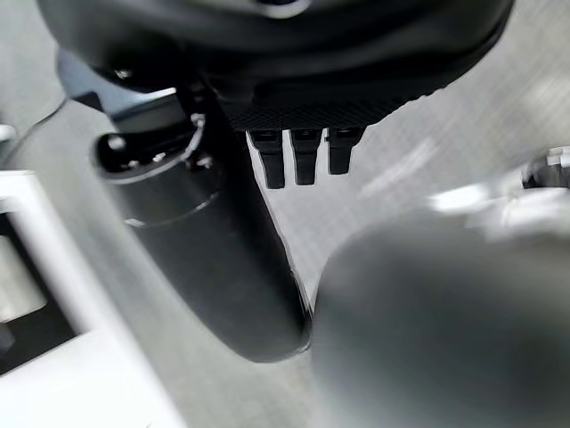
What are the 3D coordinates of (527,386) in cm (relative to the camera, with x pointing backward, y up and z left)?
(-8.8, -5.5, -8.1)

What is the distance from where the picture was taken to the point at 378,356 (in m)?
0.111

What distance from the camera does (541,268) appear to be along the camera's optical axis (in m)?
0.134

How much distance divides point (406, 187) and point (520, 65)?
0.898 ft

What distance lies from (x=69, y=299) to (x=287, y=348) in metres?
1.014

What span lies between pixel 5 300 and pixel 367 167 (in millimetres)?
968

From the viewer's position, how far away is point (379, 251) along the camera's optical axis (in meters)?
0.140

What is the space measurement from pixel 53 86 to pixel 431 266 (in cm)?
112.4

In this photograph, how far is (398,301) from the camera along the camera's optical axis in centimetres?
12.4

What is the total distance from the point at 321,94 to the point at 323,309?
103 mm

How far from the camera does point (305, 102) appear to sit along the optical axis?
64mm

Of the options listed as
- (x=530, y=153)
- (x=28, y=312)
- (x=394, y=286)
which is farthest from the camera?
(x=28, y=312)

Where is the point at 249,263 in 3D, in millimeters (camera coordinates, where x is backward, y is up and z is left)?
(-77, -12, 10)

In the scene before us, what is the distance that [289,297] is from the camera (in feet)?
0.311

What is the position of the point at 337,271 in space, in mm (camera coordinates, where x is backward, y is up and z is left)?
(-154, -28, -30)

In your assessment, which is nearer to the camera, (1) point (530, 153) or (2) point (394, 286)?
(2) point (394, 286)

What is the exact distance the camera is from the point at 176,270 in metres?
0.072

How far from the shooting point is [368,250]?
0.150 metres

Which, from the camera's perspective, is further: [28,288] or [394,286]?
[28,288]

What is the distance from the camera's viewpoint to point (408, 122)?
1.853 feet

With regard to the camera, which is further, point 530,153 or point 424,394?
point 530,153

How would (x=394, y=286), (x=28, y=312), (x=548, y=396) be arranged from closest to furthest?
1. (x=548, y=396)
2. (x=394, y=286)
3. (x=28, y=312)
